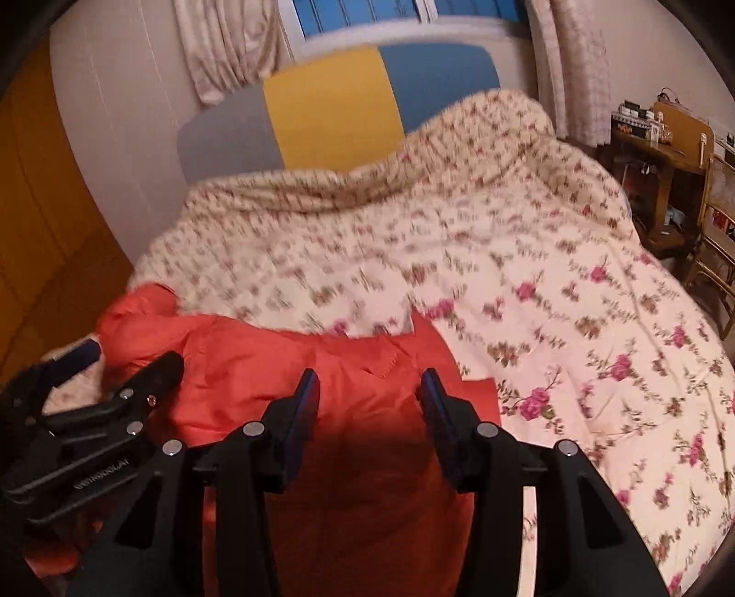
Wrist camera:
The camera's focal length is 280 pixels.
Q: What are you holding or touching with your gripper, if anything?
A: A red piece of fabric
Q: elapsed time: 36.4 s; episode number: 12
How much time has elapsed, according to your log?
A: 36.4 s
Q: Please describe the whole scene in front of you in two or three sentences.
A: I'm facing a bed with a pale, flower-patterned cover and a headboard in grey, yellow and blue panels, below a window with curtains. A red piece of fabric lies at the near side of the bed, by the black gripper fingers. On the right, there's a wooden desk with assorted items on it and a chair beside it.
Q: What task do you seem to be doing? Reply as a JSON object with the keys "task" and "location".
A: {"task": "handling a red cloth item, possibly to fold or spread it", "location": "on a bed"}
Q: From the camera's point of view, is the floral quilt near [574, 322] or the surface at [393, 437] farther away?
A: floral quilt near [574, 322]
